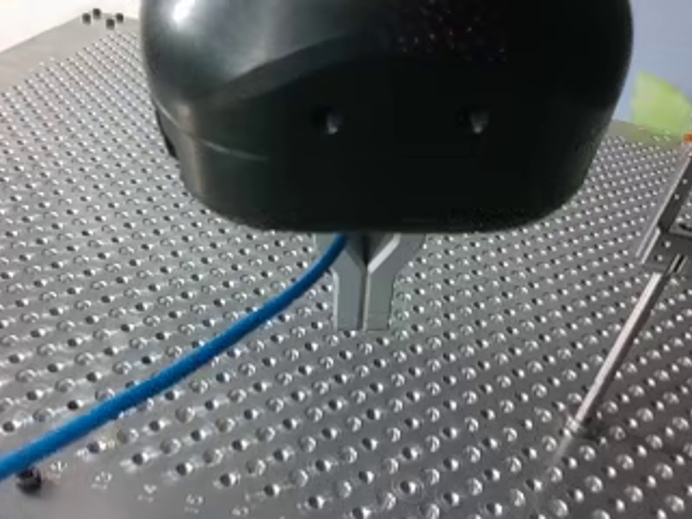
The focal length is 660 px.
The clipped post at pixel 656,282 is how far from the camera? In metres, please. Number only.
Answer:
0.306
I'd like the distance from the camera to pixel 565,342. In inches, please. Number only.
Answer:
16.5
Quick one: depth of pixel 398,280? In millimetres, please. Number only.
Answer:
445
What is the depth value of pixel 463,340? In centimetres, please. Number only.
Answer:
40.1
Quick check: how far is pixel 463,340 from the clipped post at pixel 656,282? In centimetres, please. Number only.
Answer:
12.4
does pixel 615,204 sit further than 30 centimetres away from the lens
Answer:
Yes.
